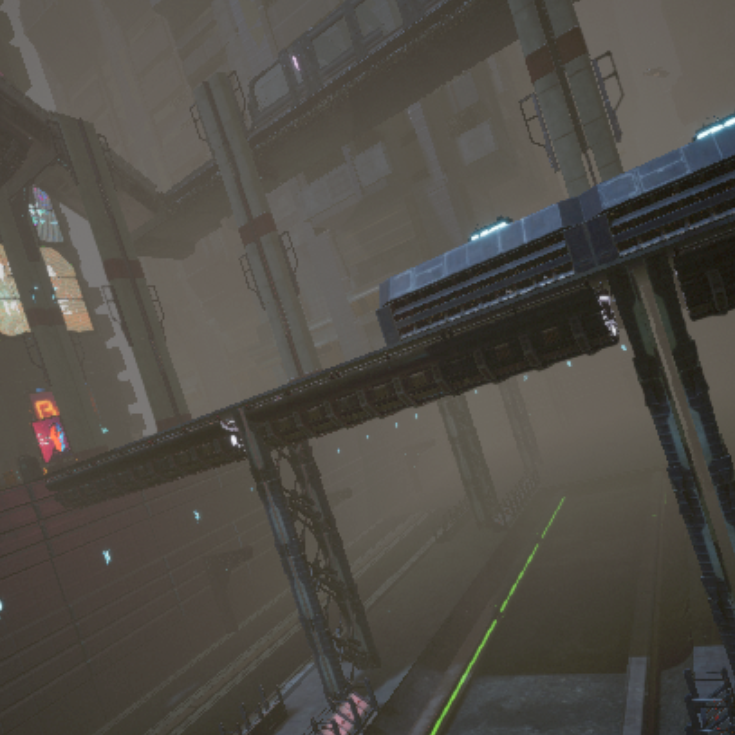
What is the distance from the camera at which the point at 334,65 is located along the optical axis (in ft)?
105

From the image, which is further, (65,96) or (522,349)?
(65,96)

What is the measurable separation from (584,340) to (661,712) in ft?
38.6

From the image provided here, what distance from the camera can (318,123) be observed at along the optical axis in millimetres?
33496

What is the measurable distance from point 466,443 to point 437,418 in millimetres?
32912

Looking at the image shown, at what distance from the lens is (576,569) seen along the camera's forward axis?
30.1m

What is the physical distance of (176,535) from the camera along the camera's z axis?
106 feet

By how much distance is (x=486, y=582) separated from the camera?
100 feet

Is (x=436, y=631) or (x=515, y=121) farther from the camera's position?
(x=515, y=121)

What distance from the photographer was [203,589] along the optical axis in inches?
1284

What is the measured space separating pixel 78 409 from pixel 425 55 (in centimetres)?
2782

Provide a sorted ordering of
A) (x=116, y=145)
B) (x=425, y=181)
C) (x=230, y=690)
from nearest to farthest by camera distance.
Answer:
(x=230, y=690) < (x=425, y=181) < (x=116, y=145)

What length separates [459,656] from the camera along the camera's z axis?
2284 centimetres

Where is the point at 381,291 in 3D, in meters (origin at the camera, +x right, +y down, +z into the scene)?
(0.38, -2.23, 18.11)

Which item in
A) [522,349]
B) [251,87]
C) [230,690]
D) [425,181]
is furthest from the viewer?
[425,181]

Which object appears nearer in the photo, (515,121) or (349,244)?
(349,244)

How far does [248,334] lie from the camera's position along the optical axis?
217ft

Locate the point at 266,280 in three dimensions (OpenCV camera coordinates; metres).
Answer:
(-5.75, -4.67, 32.63)

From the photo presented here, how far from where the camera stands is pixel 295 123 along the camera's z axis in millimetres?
33421

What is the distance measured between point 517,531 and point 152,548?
2273cm

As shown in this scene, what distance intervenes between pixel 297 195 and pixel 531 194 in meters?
22.6

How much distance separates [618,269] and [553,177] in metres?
58.2

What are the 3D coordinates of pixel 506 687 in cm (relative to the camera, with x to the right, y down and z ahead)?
(519, 1209, 2095)
